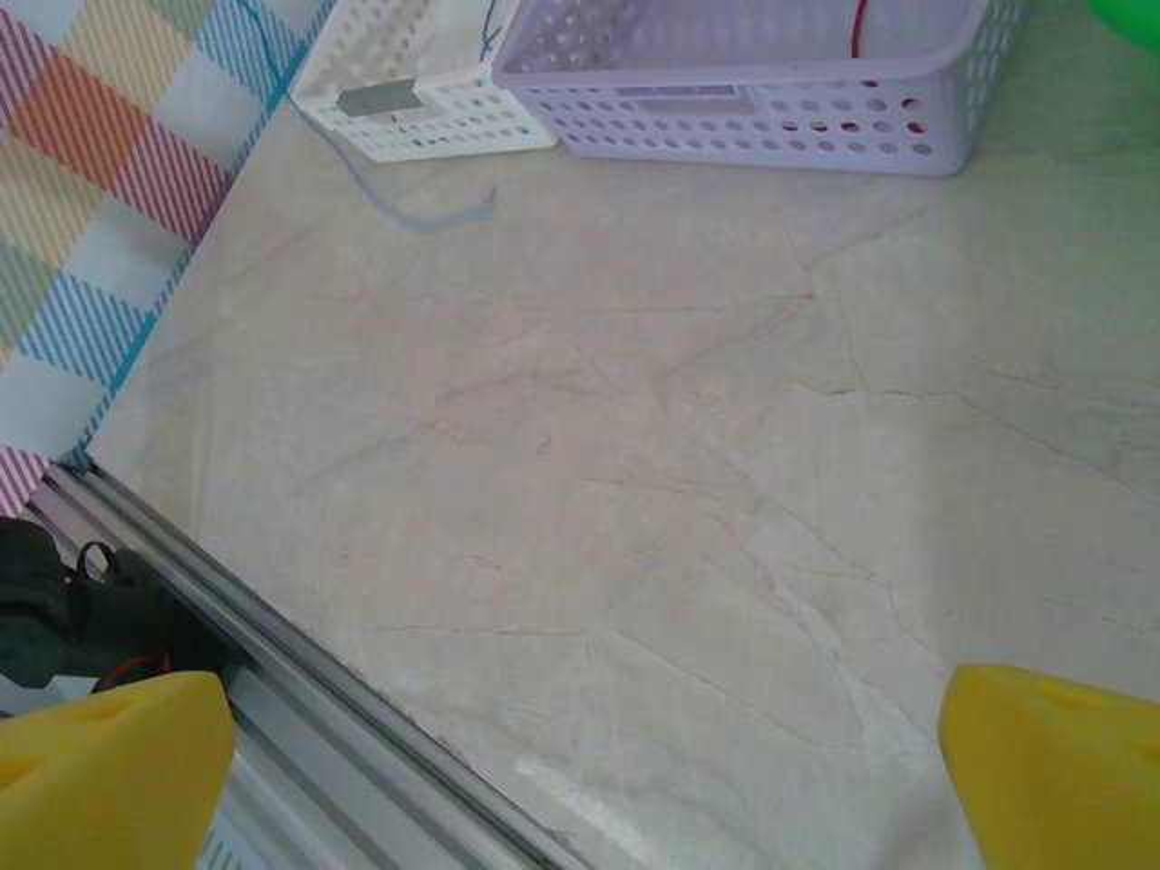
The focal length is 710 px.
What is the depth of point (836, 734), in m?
0.275
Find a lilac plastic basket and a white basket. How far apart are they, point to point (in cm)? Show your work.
Lilac plastic basket: at (646, 80), depth ≈ 33.9 cm
White basket: at (376, 98), depth ≈ 46.2 cm
Offset in the image plane ≈ 17.1 cm
Depth offset = 46.2 - 33.9 = 12.3 cm
Straight-line distance = √(offset in the image plane² + depth offset²) = √(17.1² + 12.3²) = 21.1 cm
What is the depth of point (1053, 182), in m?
0.305
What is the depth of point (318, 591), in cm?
45.0
